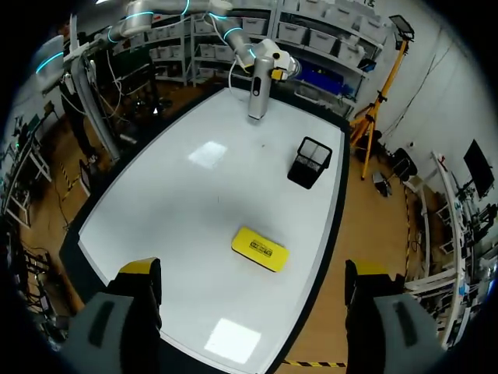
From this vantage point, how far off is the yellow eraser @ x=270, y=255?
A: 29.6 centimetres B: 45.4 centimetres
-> A: 29.6 centimetres
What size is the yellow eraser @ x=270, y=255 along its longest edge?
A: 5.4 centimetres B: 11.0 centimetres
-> B: 11.0 centimetres
